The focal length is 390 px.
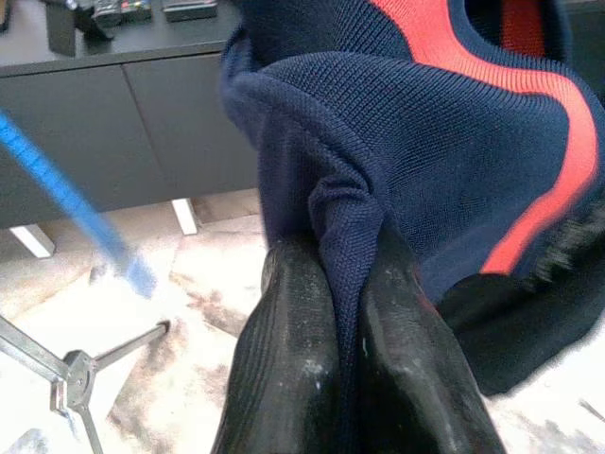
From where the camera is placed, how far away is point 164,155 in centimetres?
77.3

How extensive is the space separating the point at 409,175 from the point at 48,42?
0.73 meters

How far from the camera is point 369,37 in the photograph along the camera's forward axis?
80 millimetres

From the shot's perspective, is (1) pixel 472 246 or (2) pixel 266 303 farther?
(1) pixel 472 246

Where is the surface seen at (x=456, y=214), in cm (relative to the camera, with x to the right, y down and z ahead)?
(4.3, -0.3, 11.1)

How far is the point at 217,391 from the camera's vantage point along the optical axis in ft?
2.64

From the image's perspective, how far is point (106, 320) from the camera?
3.015ft

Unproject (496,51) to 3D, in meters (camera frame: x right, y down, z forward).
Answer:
(0.047, -0.043, 0.095)

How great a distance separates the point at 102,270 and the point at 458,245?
1.07 m

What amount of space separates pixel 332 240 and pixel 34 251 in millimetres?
1183

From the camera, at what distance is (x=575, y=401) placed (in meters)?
0.75

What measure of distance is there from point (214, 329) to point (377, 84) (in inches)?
35.11

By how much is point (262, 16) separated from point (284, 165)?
3.8 centimetres

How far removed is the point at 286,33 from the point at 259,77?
1.8 cm

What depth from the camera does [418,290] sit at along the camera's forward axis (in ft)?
0.21

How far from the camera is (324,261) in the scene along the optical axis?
2.67 inches

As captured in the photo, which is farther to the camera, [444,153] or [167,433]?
[167,433]

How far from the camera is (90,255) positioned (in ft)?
3.42

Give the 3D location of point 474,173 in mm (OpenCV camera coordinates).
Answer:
(44, -14, 102)

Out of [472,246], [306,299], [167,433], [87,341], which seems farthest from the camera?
[87,341]

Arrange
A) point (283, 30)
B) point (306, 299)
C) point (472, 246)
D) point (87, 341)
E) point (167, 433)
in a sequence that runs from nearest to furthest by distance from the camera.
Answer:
point (306, 299) → point (283, 30) → point (472, 246) → point (167, 433) → point (87, 341)

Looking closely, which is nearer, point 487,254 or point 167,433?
point 487,254

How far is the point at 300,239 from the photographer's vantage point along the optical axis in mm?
75
